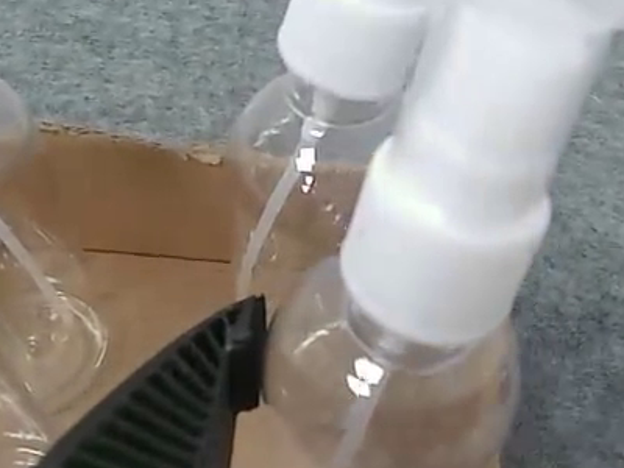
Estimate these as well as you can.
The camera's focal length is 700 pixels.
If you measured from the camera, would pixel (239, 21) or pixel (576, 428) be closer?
pixel (576, 428)
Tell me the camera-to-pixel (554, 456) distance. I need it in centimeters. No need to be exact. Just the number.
26
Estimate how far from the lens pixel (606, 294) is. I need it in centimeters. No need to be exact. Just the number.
29
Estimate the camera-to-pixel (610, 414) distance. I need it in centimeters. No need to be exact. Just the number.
27
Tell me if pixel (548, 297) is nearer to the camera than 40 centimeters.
yes
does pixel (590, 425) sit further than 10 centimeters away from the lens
yes
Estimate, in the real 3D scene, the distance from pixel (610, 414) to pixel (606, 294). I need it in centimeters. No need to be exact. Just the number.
5
